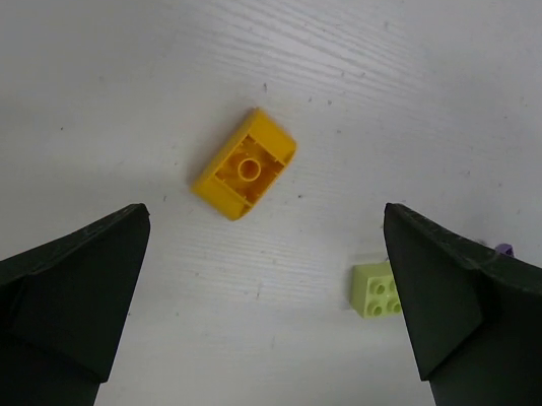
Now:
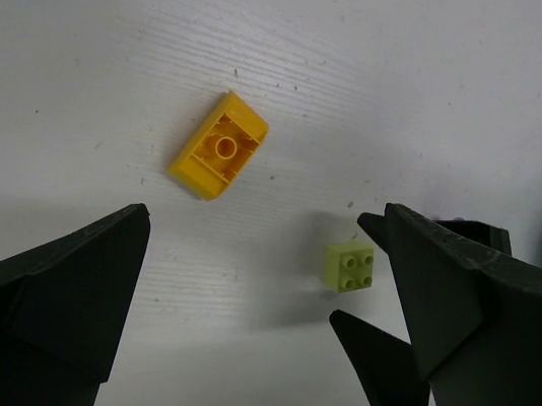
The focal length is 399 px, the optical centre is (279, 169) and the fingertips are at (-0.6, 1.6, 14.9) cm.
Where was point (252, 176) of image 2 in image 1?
[278, 195]
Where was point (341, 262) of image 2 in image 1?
[370, 287]
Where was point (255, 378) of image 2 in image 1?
[274, 392]
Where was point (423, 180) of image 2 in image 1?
[469, 200]
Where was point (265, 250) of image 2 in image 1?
[289, 271]
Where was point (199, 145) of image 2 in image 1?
[223, 164]
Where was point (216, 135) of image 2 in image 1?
[240, 155]
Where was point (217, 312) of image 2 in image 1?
[238, 328]
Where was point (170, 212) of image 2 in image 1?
[192, 230]
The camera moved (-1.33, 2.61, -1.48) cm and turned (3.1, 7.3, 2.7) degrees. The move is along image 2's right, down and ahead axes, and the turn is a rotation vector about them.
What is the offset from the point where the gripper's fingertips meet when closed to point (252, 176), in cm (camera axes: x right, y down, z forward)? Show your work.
In image 1: (278, 195)
Lens distortion: small
Without the rotation = (278, 195) rotated by (-3.1, -7.3, -2.7) degrees = (229, 218)
Shift in y = 218 - 176 = 42 px
Pixels from centre = 218 - 169 = 49 px
Depth = (focal length * move down - pixels from centre * move ahead) / shift = (399 * 2.61 - 49 * (-1.48)) / 42 = (1041.39 - (-72.52)) / 42 = 1113.91 / 42 = 26.5 cm
Right of the camera = (x - centre x) * depth / focal length = (252 - 279) * 26.5 / 399 = -1.8 cm
Down from the camera = (y - centre y) * depth / focal length = (176 - 169) * 26.5 / 399 = 0.5 cm
From the fingertips = (right, down, depth) - fingertips = (-1.8, 0.5, 26.5) - (-0.6, 1.6, 14.9) = (-1.2, -1.1, 11.6) cm
Would closing now pinch that exact spot? no
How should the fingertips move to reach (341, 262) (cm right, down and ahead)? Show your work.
In image 1: (370, 287)
Lens distortion: small
Without the rotation = (370, 287) rotated by (-3.1, -7.3, -2.7) degrees = (325, 305)
Shift in y = 305 - 262 = 43 px
Pixels from centre = 305 - 169 = 136 px
Depth = (focal length * move down - pixels from centre * move ahead) / shift = (399 * 2.61 - 136 * (-1.48)) / 43 = (1041.39 - (-201.28)) / 43 = 1242.67 / 43 = 28.9 cm
Right of the camera = (x - centre x) * depth / focal length = (341 - 279) * 28.9 / 399 = 4.5 cm
Down from the camera = (y - centre y) * depth / focal length = (262 - 169) * 28.9 / 399 = 6.7 cm
From the fingertips = (right, down, depth) - fingertips = (4.5, 6.7, 28.9) - (-0.6, 1.6, 14.9) = (5.1, 5.1, 14.0) cm
Would closing now pinch that exact spot? no
